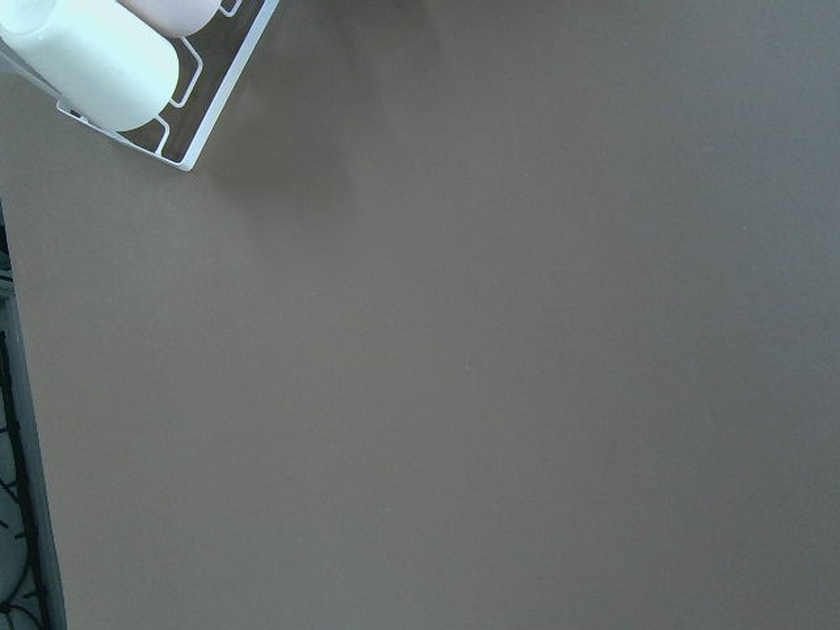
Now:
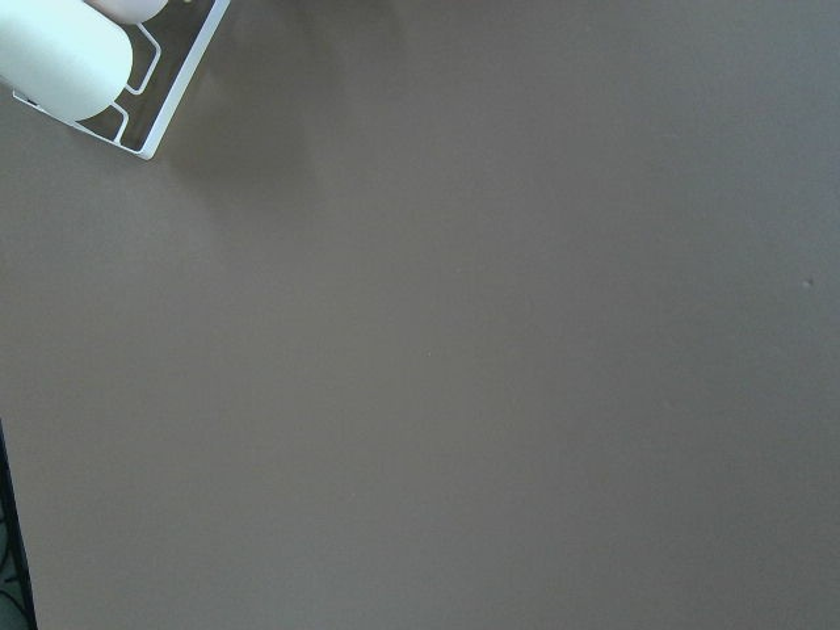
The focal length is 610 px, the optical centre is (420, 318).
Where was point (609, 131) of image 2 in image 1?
[653, 144]
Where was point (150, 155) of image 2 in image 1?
[190, 167]
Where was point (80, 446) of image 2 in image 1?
[115, 456]
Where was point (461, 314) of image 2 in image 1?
[501, 327]
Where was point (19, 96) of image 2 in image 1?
[62, 107]
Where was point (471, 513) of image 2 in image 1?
[511, 532]
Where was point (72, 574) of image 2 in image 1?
[104, 585]
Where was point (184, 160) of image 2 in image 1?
[223, 172]
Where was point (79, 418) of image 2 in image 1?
[114, 427]
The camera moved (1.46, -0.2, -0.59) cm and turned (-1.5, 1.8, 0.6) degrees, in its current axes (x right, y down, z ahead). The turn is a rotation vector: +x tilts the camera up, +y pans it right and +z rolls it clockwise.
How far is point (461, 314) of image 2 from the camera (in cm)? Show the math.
Match in image 1: (501, 327)
Lens distortion: small
With the camera's turn undone = (501, 327) rotated by (1.5, -1.8, -0.6) degrees = (482, 310)
Parallax in x = 482 - 461 = 21 px
Pixels from centre = 482 - 420 = 62 px
Depth = (focal length * move right - pixels from centre * move ahead) / parallax = (610 * 1.46 - 62 * (-0.59)) / 21 = (890.6 - (-36.58)) / 21 = 927.18 / 21 = 44.2 cm
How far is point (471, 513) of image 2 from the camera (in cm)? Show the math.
Match in image 1: (511, 532)
Lens distortion: small
With the camera's turn undone = (511, 532) rotated by (1.5, -1.8, -0.6) degrees = (493, 513)
Parallax in x = 493 - 471 = 22 px
Pixels from centre = 493 - 420 = 73 px
Depth = (focal length * move right - pixels from centre * move ahead) / parallax = (610 * 1.46 - 73 * (-0.59)) / 22 = (890.6 - (-43.07)) / 22 = 933.67 / 22 = 42.4 cm
